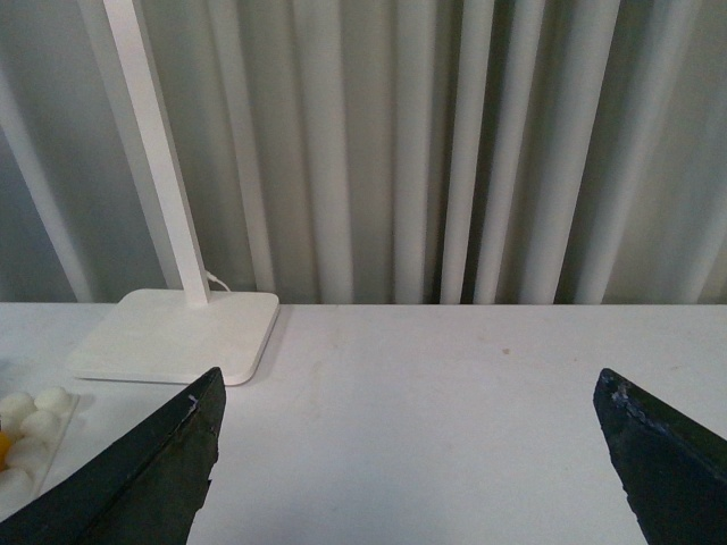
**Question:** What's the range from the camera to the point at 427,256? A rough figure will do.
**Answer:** Around 626 mm.

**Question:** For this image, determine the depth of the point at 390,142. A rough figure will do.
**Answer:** Around 555 mm.

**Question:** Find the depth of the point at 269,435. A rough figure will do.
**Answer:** About 426 mm.

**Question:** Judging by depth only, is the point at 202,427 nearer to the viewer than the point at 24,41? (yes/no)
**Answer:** yes

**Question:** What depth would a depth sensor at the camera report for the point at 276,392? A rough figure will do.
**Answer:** The camera is 474 mm from the point at 276,392.

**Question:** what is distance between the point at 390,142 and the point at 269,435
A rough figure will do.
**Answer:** About 361 mm apart.

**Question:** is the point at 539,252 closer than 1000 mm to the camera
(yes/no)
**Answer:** yes

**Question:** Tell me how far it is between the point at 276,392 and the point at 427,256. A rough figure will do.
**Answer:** Best guess: 279 mm.

